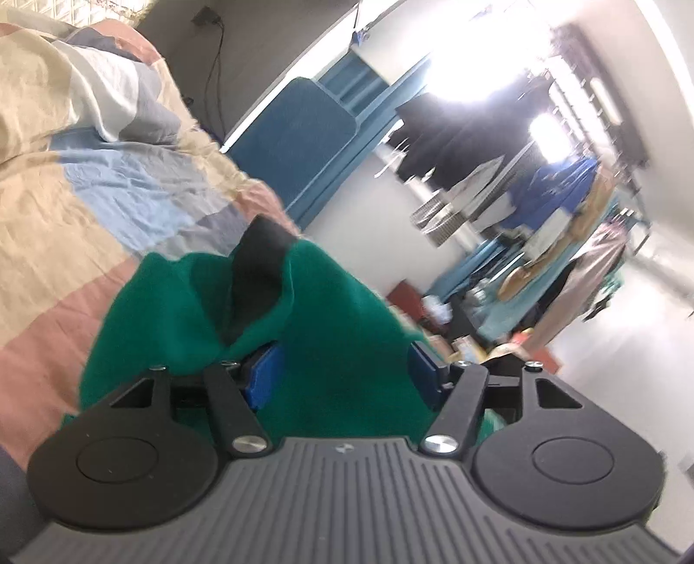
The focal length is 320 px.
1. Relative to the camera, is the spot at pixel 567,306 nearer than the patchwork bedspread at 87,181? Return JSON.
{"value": false}
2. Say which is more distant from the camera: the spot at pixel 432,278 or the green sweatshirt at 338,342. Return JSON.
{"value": "spot at pixel 432,278"}
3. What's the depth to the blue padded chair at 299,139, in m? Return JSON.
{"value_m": 1.290}
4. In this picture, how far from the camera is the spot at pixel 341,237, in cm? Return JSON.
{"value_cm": 242.4}
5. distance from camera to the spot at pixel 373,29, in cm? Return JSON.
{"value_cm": 171.7}
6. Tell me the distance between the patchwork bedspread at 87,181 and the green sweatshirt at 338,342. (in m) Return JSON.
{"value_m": 0.416}
